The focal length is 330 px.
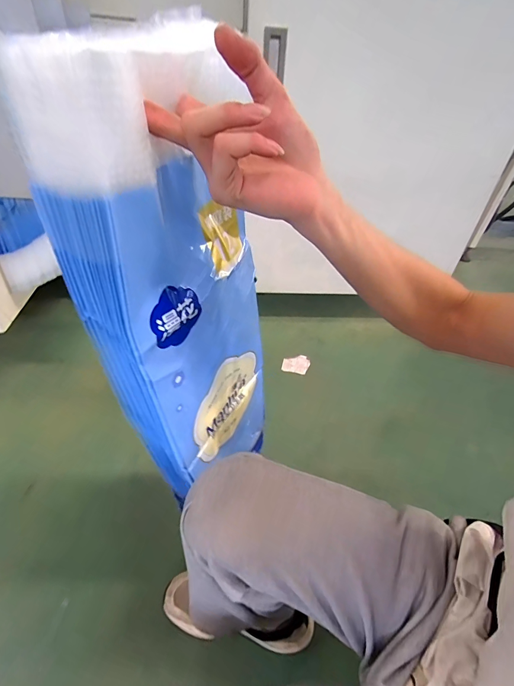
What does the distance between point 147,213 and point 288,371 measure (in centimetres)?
95.9

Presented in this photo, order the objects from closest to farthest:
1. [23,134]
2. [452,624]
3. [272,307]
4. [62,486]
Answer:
[23,134] → [452,624] → [62,486] → [272,307]

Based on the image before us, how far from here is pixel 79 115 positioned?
179mm

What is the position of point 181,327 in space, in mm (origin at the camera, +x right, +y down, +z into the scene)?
(-75, -15, 333)

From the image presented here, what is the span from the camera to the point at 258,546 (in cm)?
30.9

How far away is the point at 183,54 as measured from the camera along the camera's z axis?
0.776 ft

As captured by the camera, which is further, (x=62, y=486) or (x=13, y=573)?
(x=62, y=486)

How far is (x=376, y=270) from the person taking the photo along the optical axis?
0.321 meters

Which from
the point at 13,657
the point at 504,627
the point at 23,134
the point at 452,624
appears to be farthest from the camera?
the point at 13,657

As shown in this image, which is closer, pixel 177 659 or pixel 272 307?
pixel 177 659

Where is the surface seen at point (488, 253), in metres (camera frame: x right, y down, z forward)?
(1.275, -0.494, 1.838)

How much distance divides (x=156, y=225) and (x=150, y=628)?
0.758 meters

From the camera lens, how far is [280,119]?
24.7cm

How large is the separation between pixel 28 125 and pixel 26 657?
0.803 m

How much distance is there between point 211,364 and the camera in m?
0.409

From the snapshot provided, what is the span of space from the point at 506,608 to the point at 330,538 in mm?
149

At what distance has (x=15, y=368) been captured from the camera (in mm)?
1128

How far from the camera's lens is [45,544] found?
721mm

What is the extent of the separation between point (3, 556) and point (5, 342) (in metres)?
0.667

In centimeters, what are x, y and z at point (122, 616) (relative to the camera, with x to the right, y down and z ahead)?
(-26.2, 53.2, 64.9)

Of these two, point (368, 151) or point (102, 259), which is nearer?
point (102, 259)

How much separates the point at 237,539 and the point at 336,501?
4.51 inches

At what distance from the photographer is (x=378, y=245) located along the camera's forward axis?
310 millimetres
